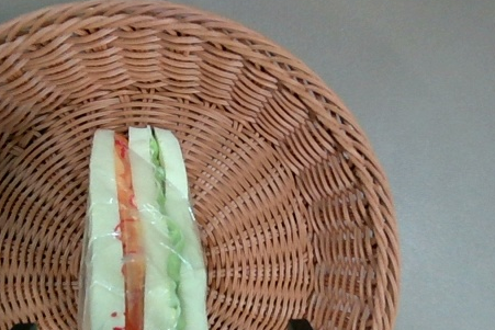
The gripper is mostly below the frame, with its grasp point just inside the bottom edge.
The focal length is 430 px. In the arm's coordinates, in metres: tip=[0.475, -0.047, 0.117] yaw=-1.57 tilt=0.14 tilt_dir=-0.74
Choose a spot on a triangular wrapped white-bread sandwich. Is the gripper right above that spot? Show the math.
Triangular wrapped white-bread sandwich: at (143, 280)
Where the gripper would land: (191, 312)
Offset right in the picture ≈ -0.019 m
Offset up in the picture ≈ 0.012 m
Picture right, in the arm's axes = (cos(yaw), sin(yaw)) = (cos(-1.57), sin(-1.57)) = (0.001, -1.000)
Picture up, in the arm's axes = (-sin(yaw), cos(yaw)) = (1.000, 0.001)
Move = offset right × picture right + offset up × picture up = -0.019 × (0.001, -1.000) + 0.012 × (1.000, 0.001) = (0.012, 0.019) m
New position = tip + move = (0.475, -0.047) + (0.012, 0.019) = (0.487, -0.028) m
Distance to move = √(0.012² + 0.019²) = 0.022 m
Lined up (within 0.02 m)? 0.022 ≥ 0.02, so no
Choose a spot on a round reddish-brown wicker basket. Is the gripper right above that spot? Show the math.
Round reddish-brown wicker basket: at (307, 189)
Where the gripper would land: (191, 312)
Offset right in the picture ≈ 0.075 m
Offset up in the picture ≈ 0.041 m
Picture right, in the arm's axes = (cos(yaw), sin(yaw)) = (cos(-1.57), sin(-1.57)) = (0.001, -1.000)
Picture up, in the arm's axes = (-sin(yaw), cos(yaw)) = (1.000, 0.001)
Move = offset right × picture right + offset up × picture up = 0.075 × (0.001, -1.000) + 0.041 × (1.000, 0.001) = (0.041, -0.075) m
New position = tip + move = (0.475, -0.047) + (0.041, -0.075) = (0.516, -0.122) m
Distance to move = √(0.041² + (-0.075)²) = 0.085 m
Lined up (within 0.02 m)? 0.085 ≥ 0.02, so no
